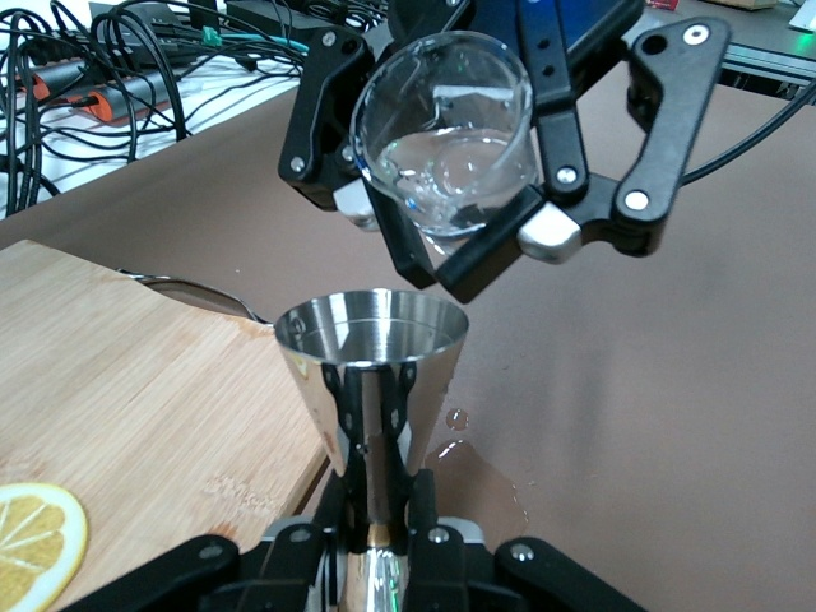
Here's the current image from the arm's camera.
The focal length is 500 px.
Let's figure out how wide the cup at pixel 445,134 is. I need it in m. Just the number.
0.053
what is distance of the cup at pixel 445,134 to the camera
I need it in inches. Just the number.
6.0
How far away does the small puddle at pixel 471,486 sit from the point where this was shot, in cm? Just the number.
23.8
